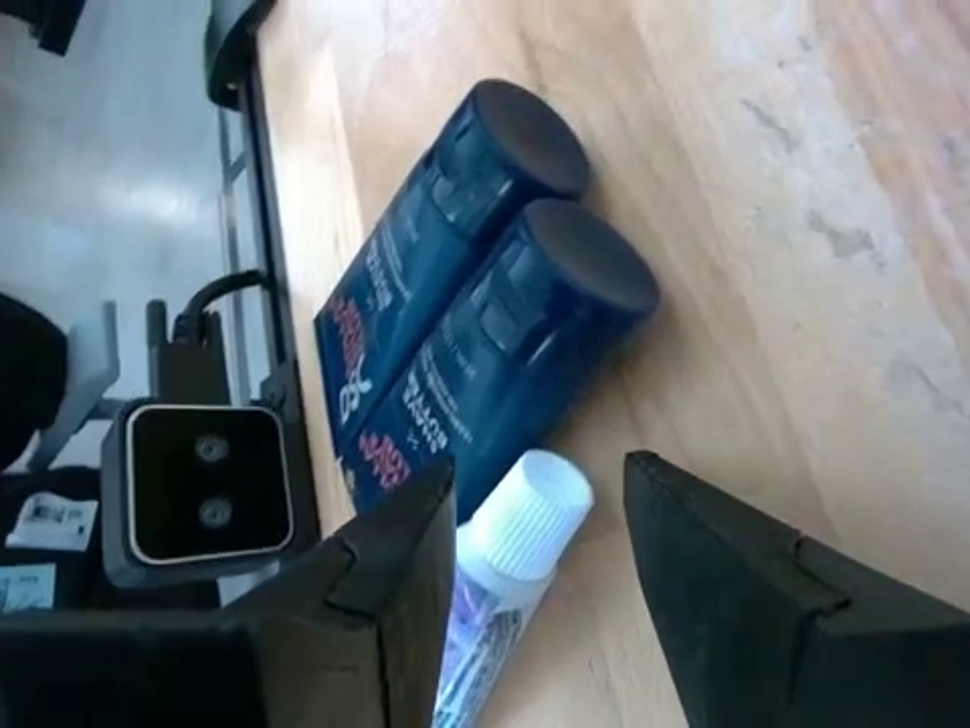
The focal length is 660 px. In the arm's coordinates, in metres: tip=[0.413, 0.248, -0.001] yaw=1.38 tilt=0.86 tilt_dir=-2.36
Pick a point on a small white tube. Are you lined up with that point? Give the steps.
Small white tube: at (514, 530)
Spot straight below the gripper: (567, 476)
Error right in the image ≈ -0.007 m
Error up in the image ≈ -0.010 m
Image right, in the arm's axes = (cos(yaw), sin(yaw)) = (cos(1.38), sin(1.38)) = (0.190, 0.982)
Image up, in the arm's axes = (-sin(yaw), cos(yaw)) = (-0.982, 0.190)
Move = error right × image right + error up × image up = -0.007 × (0.190, 0.982) + (-0.010) × (-0.982, 0.190) = (0.008, -0.009) m
New position = tip + move = (0.413, 0.248) + (0.008, -0.009) = (0.421, 0.239) m
Distance to move = √(0.008² + (-0.009)²) = 0.012 m
Lined up (within 0.02 m)? 0.012 < 0.02, so yes
